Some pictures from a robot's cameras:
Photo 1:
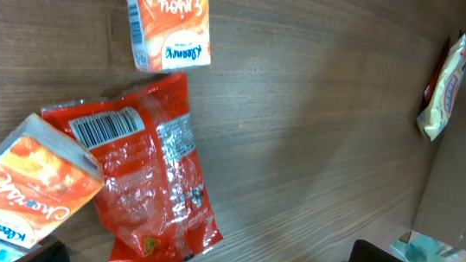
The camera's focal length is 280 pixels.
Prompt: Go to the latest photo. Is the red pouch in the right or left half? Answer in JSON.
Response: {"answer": "left"}

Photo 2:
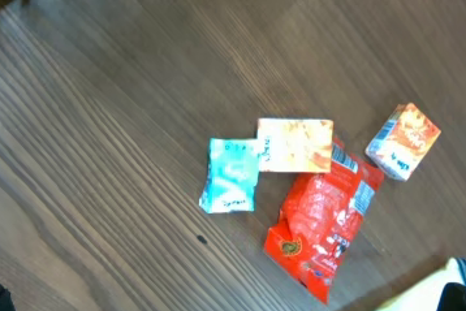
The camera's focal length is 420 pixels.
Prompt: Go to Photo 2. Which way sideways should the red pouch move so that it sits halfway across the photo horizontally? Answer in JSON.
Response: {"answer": "left"}

